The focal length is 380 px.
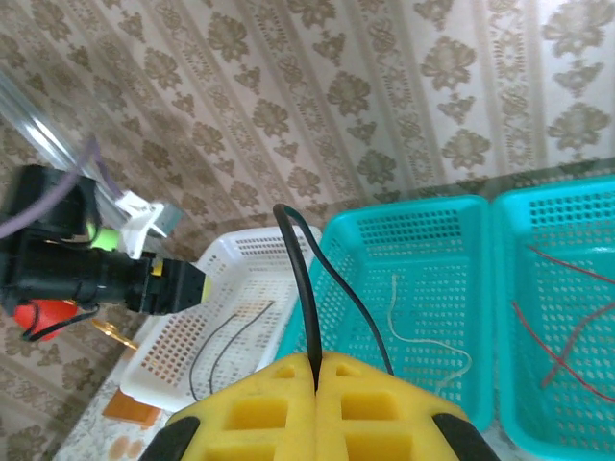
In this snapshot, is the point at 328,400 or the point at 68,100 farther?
the point at 68,100

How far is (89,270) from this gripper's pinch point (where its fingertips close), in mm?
355

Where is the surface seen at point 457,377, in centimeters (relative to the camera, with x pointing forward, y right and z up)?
(47.8, 18.9, -19.0)

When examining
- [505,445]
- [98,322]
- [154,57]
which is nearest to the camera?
[505,445]

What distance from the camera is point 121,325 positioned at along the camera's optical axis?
35.32 inches

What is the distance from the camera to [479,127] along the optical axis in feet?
1.751

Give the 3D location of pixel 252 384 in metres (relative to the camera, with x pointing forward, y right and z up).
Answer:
(0.075, -0.012, -0.031)

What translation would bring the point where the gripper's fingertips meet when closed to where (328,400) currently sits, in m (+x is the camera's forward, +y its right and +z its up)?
(-0.025, 0.002, 0.005)

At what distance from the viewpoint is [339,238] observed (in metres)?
0.659

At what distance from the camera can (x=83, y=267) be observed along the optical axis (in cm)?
36.7

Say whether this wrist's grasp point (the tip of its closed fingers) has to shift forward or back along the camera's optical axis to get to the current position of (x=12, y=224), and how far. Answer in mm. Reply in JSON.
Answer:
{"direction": "forward", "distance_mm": 221}

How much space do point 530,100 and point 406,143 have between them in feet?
0.568

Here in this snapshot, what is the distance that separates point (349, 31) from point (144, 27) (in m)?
0.317

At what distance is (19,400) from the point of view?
2.305 feet

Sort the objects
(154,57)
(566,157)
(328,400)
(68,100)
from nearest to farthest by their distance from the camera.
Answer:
(328,400)
(566,157)
(154,57)
(68,100)

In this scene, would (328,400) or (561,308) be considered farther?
(561,308)

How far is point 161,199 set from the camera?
852 mm

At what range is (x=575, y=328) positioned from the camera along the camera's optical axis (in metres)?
0.460

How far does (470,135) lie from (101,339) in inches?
34.09

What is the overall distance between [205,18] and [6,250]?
0.403 m

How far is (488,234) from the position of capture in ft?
1.621

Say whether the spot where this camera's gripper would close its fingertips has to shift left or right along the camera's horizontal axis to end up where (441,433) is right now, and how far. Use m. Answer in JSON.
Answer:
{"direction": "right", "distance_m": 0.019}

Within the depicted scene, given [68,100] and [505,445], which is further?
[68,100]

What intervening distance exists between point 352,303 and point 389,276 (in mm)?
83

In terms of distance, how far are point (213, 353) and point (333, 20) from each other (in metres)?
0.581

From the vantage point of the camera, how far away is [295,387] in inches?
2.89

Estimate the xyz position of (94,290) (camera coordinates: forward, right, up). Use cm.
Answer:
(37.5, -21.7, -6.1)
